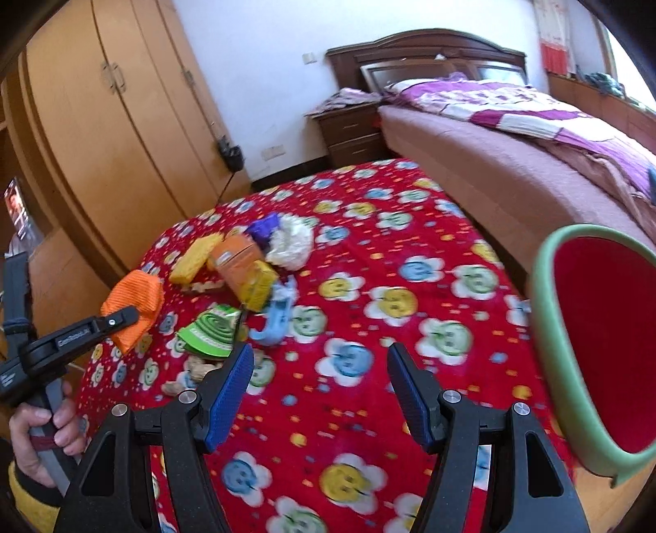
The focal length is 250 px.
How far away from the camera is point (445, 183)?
0.998m

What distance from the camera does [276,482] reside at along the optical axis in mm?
125

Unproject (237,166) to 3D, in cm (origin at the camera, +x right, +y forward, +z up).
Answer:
(-56.0, 148.2, 75.1)

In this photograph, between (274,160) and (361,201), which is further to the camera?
(274,160)

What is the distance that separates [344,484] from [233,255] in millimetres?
212

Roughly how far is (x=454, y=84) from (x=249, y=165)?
1713mm

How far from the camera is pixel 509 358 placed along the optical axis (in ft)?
0.423

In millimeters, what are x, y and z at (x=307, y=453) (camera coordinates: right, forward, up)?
(-10, 136, -111)

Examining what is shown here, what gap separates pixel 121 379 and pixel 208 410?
0.285m

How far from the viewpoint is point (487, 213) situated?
0.755 metres

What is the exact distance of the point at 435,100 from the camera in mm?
1071

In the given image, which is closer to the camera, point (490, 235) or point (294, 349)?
point (294, 349)

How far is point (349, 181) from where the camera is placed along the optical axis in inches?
15.46

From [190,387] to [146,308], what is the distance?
3.71 inches

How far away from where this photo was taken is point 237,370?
94 millimetres

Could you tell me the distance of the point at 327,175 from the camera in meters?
0.435

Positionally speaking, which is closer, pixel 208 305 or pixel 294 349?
pixel 294 349

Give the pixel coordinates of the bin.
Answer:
[594, 348]
